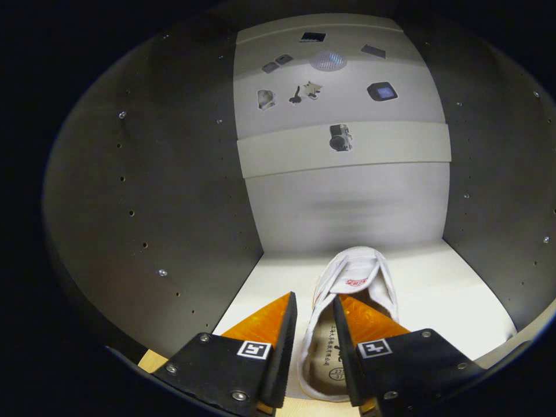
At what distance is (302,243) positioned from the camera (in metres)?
0.333

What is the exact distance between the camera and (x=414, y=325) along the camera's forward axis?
0.119 m

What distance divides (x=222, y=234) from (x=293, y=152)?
176 millimetres

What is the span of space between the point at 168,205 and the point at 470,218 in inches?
14.85

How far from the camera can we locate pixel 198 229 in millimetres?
210

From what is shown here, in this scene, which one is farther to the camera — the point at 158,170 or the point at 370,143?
the point at 370,143

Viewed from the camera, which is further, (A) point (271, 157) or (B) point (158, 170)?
(A) point (271, 157)

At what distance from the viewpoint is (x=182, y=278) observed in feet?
0.554

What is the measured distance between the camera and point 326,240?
31.7 centimetres

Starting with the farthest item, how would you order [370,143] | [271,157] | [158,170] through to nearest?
[271,157] → [370,143] → [158,170]

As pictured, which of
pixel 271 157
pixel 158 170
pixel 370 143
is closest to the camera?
pixel 158 170

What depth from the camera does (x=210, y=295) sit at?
0.201 m

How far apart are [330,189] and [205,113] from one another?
9.19 inches

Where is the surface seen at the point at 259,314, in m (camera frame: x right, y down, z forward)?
(-0.016, 0.080, 0.108)

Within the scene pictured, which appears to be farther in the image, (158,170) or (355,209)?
(355,209)

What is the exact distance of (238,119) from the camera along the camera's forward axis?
0.300 m

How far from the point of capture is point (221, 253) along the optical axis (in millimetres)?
243

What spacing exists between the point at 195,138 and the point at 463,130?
362mm

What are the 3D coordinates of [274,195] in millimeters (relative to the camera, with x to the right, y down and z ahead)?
(-6, -25, 317)

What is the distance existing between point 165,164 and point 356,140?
25.5 cm

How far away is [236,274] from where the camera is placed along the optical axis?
264mm

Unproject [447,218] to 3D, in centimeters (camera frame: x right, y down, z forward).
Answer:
(28.5, 1.6, 22.7)

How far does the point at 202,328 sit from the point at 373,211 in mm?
311
